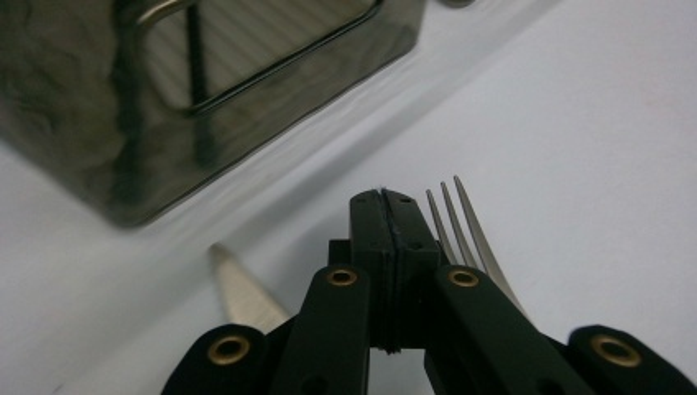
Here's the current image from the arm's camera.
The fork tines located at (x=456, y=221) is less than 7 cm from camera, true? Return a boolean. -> False
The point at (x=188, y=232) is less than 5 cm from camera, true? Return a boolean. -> False
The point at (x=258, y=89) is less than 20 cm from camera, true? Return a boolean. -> True
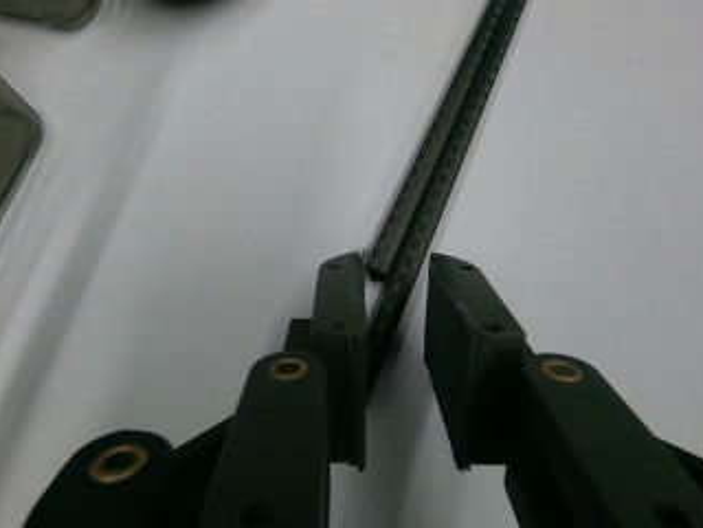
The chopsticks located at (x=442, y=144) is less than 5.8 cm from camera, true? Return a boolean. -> False
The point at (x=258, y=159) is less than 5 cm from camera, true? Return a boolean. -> False
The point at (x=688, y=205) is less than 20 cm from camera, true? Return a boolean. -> True
